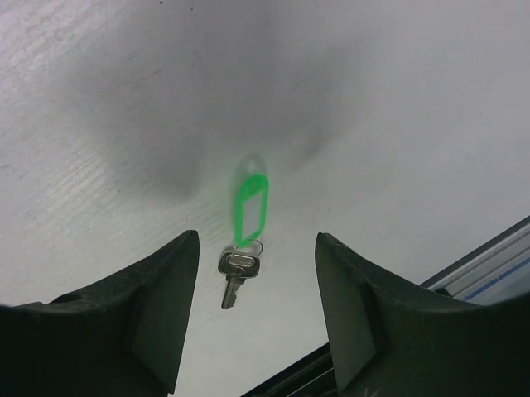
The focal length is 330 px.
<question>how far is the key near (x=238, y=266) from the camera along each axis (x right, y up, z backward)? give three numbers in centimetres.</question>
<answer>(-1.5, -4.2, -19.7)</answer>
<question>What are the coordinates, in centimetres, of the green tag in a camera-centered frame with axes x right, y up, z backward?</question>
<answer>(-0.5, 0.2, -17.4)</answer>
